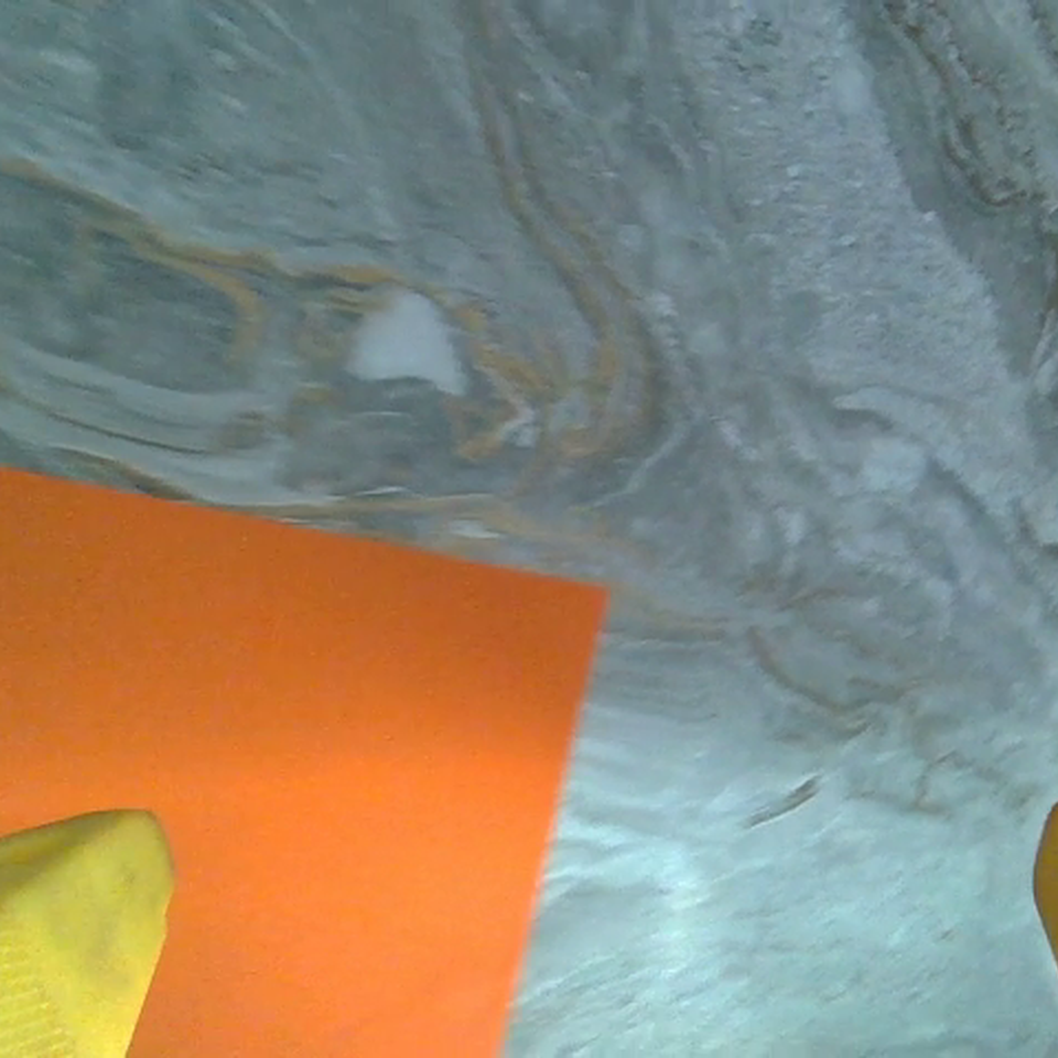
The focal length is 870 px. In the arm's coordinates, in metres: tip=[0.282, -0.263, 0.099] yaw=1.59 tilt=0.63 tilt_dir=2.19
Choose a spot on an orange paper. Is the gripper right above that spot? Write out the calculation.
Orange paper: pixel (338, 715)
Going straight down, the gripper lands at: (371, 676)
Gap right in the picture ~ -0.006 m
Gap up in the picture ~ -0.007 m
Picture right, in the arm's axes = (cos(yaw), sin(yaw)) = (cos(1.59), sin(1.59)) = (-0.019, 1.000)
Picture up, in the arm's axes = (-sin(yaw), cos(yaw)) = (-1.000, -0.019)
Move = gap right * picture right + gap up * picture up = -0.006 * (-0.019, 1.000) + (-0.007) * (-1.000, -0.019) = (0.007, -0.006) m
Target = tip + move = (0.282, -0.263) + (0.007, -0.006) = (0.289, -0.269) m
Distance to move = sqrt(0.007**2 + (-0.006)**2) = 0.009 m
Lined up (within 0.02 m)? 0.009 < 0.02, so yes
